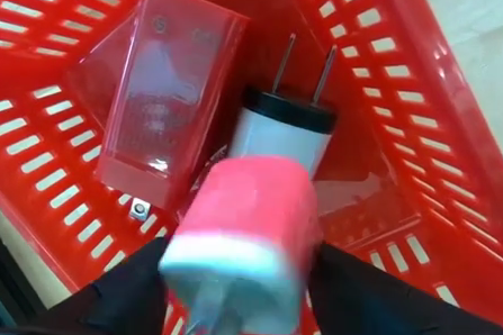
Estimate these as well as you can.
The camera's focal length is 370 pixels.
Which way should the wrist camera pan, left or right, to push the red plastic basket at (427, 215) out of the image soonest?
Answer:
left
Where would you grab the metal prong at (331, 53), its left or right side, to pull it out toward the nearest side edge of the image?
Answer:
right
